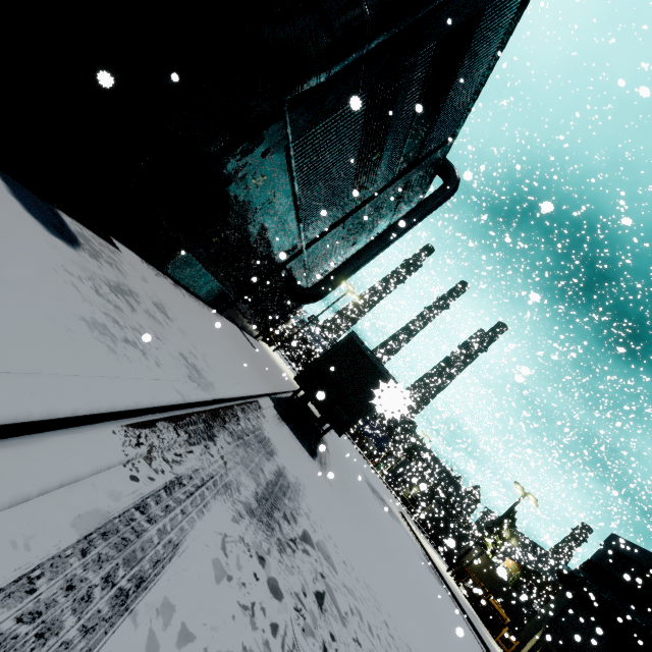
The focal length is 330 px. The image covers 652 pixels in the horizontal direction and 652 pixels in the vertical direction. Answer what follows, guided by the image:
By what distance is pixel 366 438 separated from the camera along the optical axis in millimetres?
61250

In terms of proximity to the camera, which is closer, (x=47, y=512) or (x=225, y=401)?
(x=47, y=512)

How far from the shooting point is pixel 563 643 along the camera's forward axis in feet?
63.8

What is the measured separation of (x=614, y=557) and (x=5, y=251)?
32.8 m

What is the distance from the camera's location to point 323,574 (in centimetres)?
509

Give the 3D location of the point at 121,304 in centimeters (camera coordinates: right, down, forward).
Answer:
(-300, -32, 479)

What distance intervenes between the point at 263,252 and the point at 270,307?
688cm

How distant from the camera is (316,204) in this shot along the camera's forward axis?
42.6 ft

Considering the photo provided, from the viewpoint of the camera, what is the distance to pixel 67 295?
3555 mm

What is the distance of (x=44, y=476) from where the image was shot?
6.75 feet

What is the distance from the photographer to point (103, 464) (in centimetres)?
258

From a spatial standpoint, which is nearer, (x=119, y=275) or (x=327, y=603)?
(x=327, y=603)

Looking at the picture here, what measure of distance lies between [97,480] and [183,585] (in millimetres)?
1054

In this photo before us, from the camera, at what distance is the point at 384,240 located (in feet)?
61.4

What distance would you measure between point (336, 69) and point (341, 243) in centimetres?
1389

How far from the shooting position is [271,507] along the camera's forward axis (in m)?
5.13

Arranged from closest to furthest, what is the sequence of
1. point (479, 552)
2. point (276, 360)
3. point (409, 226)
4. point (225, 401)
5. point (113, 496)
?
point (113, 496) → point (225, 401) → point (409, 226) → point (276, 360) → point (479, 552)

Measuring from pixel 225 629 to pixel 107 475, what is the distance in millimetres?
1546

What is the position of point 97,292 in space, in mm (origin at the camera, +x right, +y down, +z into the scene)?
(-3017, -437, 4301)

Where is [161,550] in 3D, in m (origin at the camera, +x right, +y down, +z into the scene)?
(-1.30, 1.77, 2.57)

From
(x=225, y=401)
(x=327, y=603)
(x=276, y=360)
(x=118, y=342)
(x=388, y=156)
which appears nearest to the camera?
(x=118, y=342)

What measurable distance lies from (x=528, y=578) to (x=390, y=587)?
53.3 metres

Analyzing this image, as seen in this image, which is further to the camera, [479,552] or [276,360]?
[479,552]
